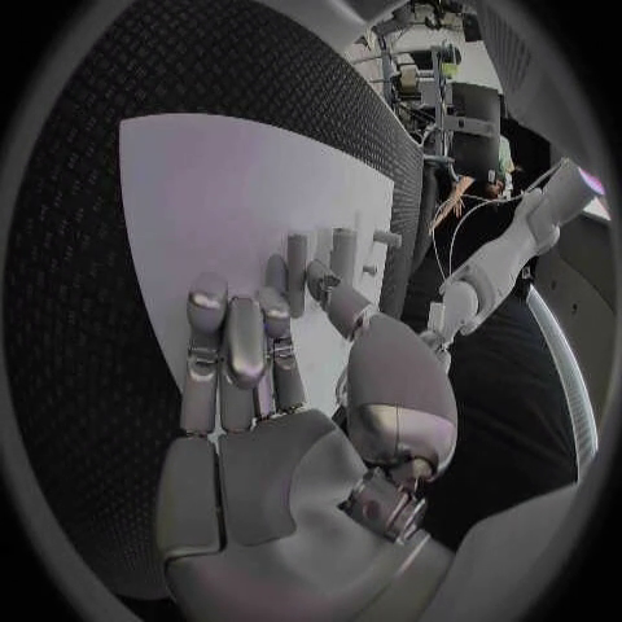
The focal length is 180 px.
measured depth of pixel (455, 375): 93.6 cm
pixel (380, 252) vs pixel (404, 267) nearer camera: Pixel (380, 252)
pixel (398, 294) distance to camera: 56.4 cm
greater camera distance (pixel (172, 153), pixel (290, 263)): Pixel (290, 263)
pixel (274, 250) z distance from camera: 13.6 cm
